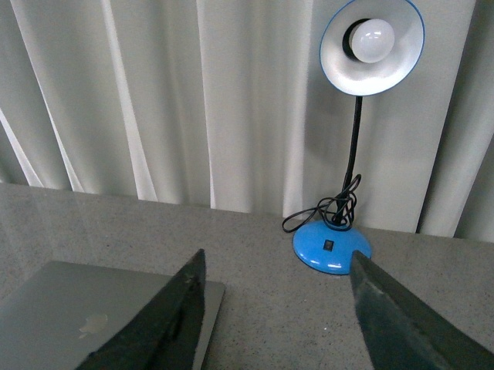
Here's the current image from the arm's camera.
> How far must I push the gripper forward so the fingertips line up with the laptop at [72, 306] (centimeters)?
The laptop at [72, 306] is 21.7 centimeters ahead.
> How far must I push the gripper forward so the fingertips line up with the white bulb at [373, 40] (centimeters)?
The white bulb at [373, 40] is 31.9 centimeters ahead.
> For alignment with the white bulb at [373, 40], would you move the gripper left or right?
For the white bulb at [373, 40], it's right.
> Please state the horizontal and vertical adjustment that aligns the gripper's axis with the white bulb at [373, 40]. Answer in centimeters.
The gripper should go 13.8 centimeters to the right and 4.2 centimeters up.
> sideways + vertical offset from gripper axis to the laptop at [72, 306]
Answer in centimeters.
The in-plane displacement from the gripper axis to the laptop at [72, 306] amounts to 25.9 centimeters to the left and 29.6 centimeters down.
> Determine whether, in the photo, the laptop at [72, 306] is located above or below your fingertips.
In the photo, the laptop at [72, 306] is below the fingertips.
